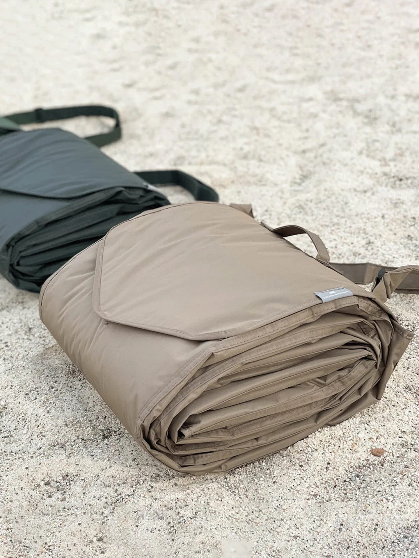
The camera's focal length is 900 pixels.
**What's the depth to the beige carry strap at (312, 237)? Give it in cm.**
117

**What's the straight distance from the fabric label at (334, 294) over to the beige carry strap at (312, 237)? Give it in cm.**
15

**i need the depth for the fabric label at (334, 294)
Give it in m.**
1.05

